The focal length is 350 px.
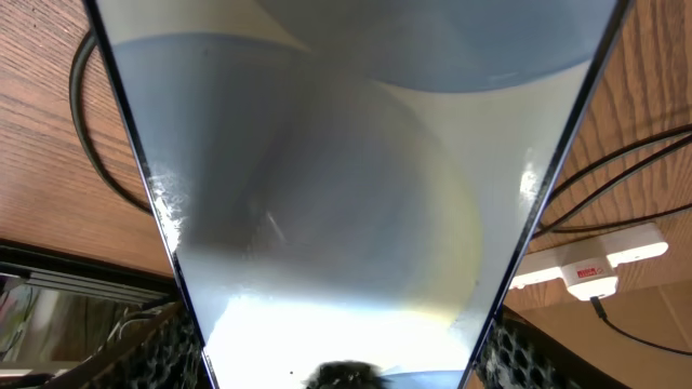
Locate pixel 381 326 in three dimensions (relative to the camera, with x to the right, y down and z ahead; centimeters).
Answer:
(0.8, 3.2, 8.4)

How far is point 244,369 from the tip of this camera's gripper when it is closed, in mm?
30

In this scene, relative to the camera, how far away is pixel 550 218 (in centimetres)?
34.9

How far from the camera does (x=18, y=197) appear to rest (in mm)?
243

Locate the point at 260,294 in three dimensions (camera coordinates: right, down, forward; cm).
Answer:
(-2.0, 2.3, 8.0)

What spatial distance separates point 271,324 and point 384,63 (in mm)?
65

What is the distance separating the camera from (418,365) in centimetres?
9.2

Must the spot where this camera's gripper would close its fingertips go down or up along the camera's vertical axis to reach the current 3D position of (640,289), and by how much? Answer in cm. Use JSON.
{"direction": "down", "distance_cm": 14.7}

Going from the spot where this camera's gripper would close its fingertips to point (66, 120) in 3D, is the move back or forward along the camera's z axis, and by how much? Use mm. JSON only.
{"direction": "forward", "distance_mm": 90}

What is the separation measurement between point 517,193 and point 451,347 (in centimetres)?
4.5

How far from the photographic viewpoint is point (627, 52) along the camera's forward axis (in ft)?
0.579

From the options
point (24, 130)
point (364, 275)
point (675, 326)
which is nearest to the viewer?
point (364, 275)

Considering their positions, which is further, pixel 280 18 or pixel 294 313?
pixel 294 313

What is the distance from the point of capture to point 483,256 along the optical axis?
0.072 metres

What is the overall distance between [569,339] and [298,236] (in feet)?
2.760

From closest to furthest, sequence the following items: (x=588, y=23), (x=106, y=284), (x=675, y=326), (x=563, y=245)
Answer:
(x=588, y=23) < (x=106, y=284) < (x=563, y=245) < (x=675, y=326)

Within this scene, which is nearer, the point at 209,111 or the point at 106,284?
the point at 209,111

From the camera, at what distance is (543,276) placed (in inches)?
17.01

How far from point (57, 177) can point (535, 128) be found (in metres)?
0.279

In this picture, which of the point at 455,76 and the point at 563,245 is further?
the point at 563,245

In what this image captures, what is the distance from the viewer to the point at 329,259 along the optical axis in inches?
2.89

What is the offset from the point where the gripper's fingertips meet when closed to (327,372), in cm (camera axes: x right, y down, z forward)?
(-0.4, 1.5, 0.0)

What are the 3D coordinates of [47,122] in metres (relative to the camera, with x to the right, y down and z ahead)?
(-0.160, -0.039, 0.186)

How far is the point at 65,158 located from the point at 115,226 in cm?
9.5

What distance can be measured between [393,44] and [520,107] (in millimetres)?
23

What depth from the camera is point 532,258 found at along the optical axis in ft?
1.412

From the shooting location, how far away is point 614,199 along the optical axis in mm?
323
